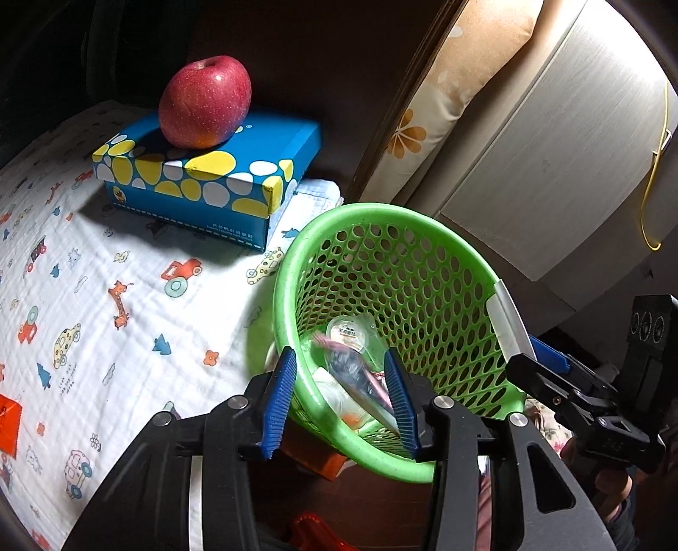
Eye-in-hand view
- If I'm looking through this camera, how far away is the red apple located at <206, 102>? Roughly is fine.
- 0.14 m
- If I'm looking through this camera, how far away is pixel <152, 321>? Roughly is fine.
- 0.18 m
- If I'm looking through this camera, how far away is the white round plastic lid located at <347, 335>? Roughly is fine.
- 0.40 m
- If I'm looking through this camera, how far away is the blue spotted box located at <212, 178>? Roughly is fine.
- 0.17 m
- If I'm looking through this camera, how far away is the flowered cushion located at <445, 93>? Roughly is fine.
- 0.41 m
- If I'm looking through this camera, how far away is pixel <373, 466>? Roughly is fine.
- 0.13 m
